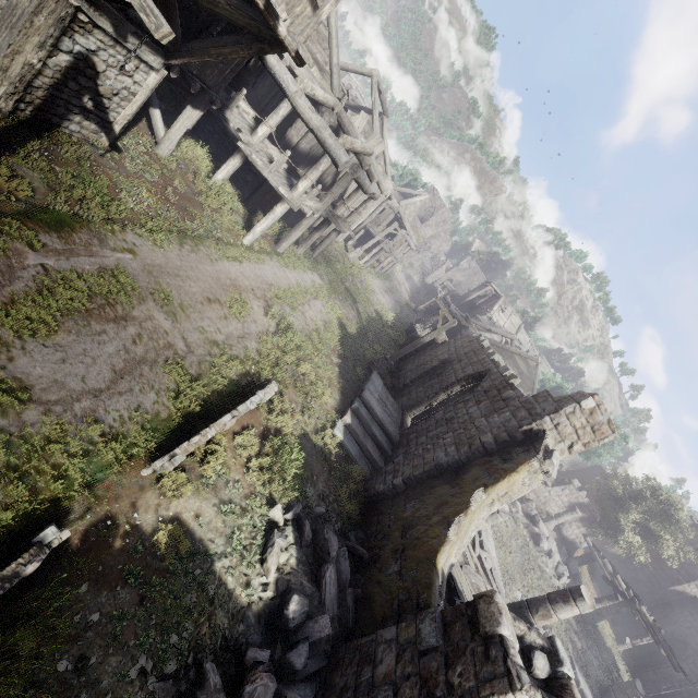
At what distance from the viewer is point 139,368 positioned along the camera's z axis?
6.62 m

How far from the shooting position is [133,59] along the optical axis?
807 centimetres

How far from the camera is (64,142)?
8344 millimetres

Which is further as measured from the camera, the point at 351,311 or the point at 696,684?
the point at 696,684

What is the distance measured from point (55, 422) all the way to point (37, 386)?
0.63 meters

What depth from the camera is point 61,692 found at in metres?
4.04

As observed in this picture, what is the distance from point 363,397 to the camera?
13.1 meters

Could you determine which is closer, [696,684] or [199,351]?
[199,351]

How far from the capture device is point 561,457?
9062mm

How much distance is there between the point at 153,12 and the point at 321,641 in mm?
9877

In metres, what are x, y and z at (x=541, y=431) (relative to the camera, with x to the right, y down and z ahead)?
(4.93, 2.11, 8.95)

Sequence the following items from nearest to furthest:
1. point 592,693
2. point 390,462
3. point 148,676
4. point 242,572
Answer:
point 148,676 → point 242,572 → point 390,462 → point 592,693

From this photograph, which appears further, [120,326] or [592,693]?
[592,693]

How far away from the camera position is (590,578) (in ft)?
88.3

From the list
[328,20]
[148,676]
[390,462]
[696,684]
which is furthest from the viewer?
[696,684]

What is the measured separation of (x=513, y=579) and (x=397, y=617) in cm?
1341

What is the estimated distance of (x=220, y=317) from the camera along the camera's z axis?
942cm

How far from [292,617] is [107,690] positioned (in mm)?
2741

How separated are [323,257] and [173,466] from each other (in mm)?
17575

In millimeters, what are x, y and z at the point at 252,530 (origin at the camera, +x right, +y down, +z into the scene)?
(-1951, 3671, 7055)

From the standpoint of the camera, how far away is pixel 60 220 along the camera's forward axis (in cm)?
703

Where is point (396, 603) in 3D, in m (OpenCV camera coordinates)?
(0.94, 5.04, 6.91)

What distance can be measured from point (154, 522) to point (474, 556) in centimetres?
1048
